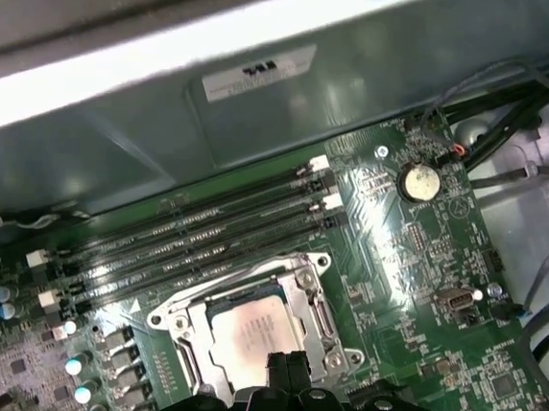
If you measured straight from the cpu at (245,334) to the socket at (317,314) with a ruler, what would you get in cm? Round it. Approximately 4 cm
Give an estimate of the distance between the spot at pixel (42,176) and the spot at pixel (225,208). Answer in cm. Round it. Approximately 10 cm
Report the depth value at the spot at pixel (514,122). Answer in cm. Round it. Approximately 23 cm
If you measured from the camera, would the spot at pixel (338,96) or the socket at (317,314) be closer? The spot at pixel (338,96)
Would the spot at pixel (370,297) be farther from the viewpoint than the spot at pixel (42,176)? Yep
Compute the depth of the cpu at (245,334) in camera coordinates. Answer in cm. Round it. Approximately 20 cm
